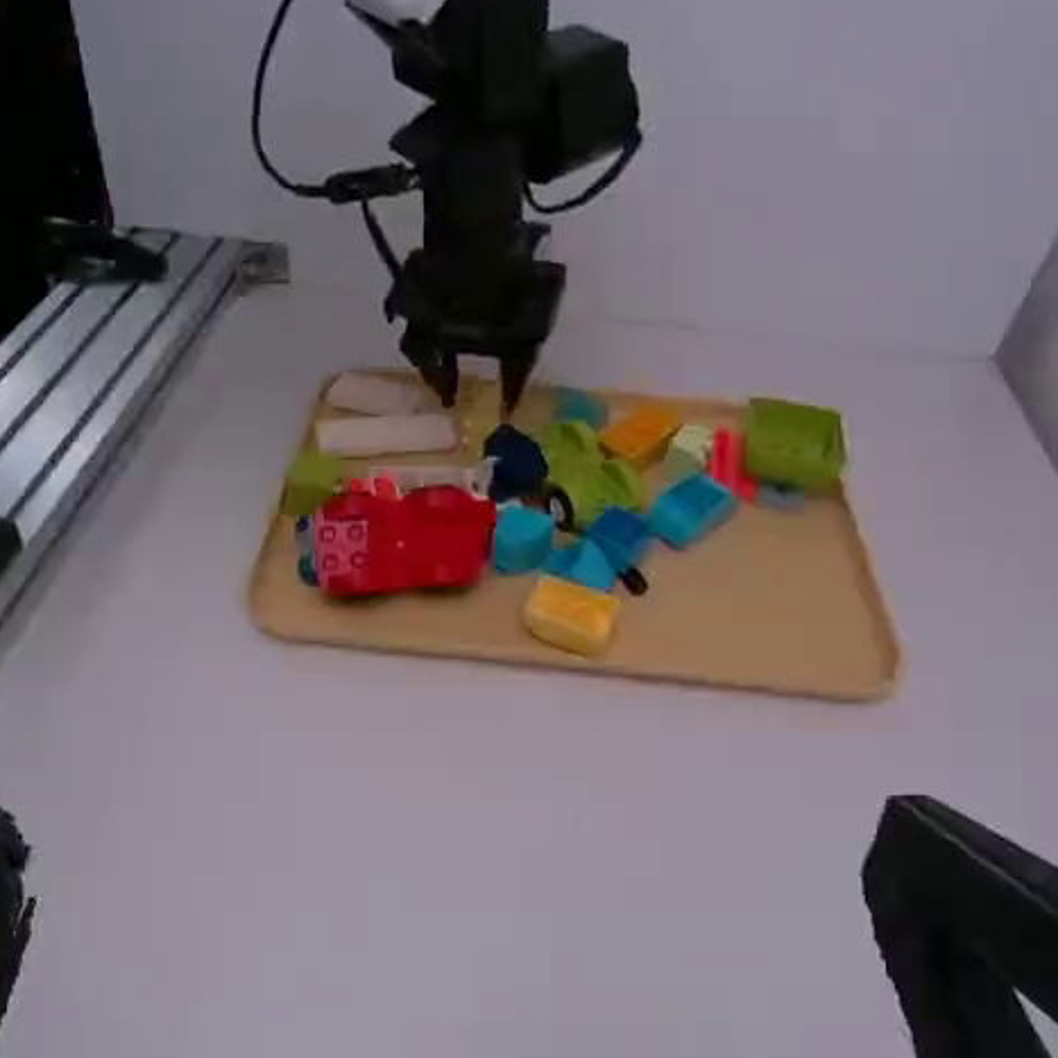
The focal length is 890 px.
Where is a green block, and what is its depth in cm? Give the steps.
Pixel: (791, 440)
Edge pixels: (747, 437), (845, 454)
Size in the image = √((845 - 747)² + (454 - 437)²) = 99 px
Actual size ≈ 6.4 cm
Depth = focal length × actual size / size in the image = 890 × 6.4 / 99 = 57.5 cm
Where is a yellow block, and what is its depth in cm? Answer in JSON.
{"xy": [640, 436], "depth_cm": 62.3}
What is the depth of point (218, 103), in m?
0.716
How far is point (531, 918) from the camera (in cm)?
39.9
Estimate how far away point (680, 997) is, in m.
0.376
